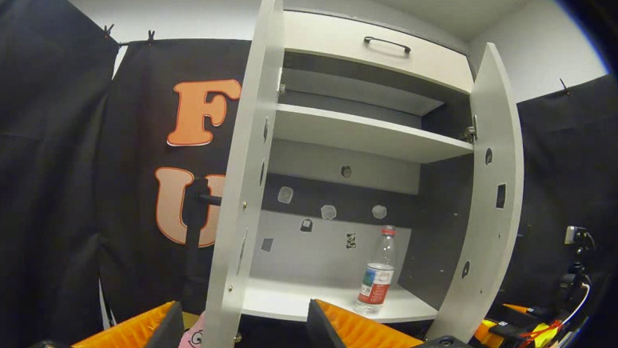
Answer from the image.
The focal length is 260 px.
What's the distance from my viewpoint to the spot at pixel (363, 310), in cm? 48.3
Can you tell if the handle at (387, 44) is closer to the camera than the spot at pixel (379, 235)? Yes.
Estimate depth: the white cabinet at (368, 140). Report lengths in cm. 63.9
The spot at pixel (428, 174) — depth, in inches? 29.4
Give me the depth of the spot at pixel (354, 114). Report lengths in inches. 31.1
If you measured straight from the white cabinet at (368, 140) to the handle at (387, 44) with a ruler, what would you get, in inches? 11.3
